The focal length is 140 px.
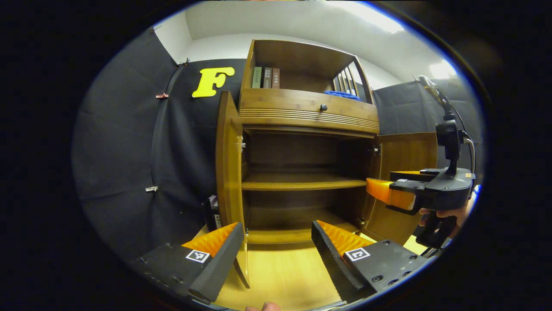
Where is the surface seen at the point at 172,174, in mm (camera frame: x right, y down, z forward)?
(-700, 126, 742)

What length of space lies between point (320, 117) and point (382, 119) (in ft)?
3.434

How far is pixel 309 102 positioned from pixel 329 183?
34.6 cm

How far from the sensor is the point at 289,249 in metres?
0.508

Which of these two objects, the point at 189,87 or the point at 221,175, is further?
the point at 189,87

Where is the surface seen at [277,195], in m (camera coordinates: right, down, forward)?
(0.011, 0.262, 0.811)

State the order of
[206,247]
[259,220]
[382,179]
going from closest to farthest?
[206,247] → [382,179] → [259,220]

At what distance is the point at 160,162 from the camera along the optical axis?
0.688 m

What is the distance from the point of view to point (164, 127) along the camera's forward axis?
2.300 feet

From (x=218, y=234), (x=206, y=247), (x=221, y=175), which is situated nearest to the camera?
(x=206, y=247)

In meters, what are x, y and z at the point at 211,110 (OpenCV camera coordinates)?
(-0.411, -0.345, 0.775)

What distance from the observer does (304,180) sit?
1.767 feet

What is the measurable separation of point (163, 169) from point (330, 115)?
3.368ft

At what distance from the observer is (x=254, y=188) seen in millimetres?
431

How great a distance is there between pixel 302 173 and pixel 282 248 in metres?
0.448

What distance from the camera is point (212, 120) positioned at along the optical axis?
2.559ft

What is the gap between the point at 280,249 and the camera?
0.509m

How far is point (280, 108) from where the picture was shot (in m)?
0.416

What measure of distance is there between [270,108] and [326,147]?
505 millimetres

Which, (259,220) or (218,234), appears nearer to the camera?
(218,234)

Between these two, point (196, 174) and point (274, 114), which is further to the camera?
point (196, 174)

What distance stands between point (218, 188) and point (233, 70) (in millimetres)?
1029

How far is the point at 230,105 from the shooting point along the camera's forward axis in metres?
0.175
